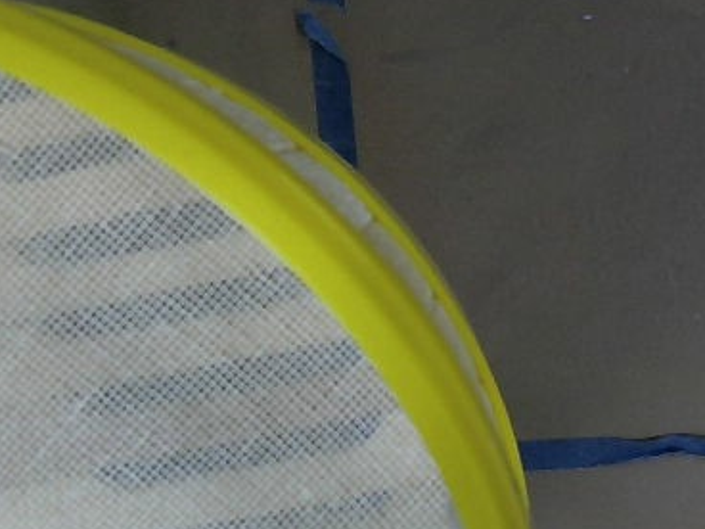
What's the camera depth reading for the spot at pixel column 359, row 16? Use mm. Return JSON. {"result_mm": 246}
distance from camera to the spot at pixel column 520, row 397? Use mm. Return JSON. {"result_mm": 264}
When you look at this photo, can you tell me which of the two, the spot at pixel column 54, row 451 or the spot at pixel column 550, row 137, is positioned farther away from the camera that took it? Return JSON. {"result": "spot at pixel column 550, row 137"}
In terms of distance to the camera, which is greater: the spot at pixel column 499, row 190 or the spot at pixel column 188, row 332? Return JSON. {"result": "spot at pixel column 499, row 190"}
Can you tell how far the spot at pixel column 675, row 125 is from the camera? Use mm. Return JSON. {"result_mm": 243}
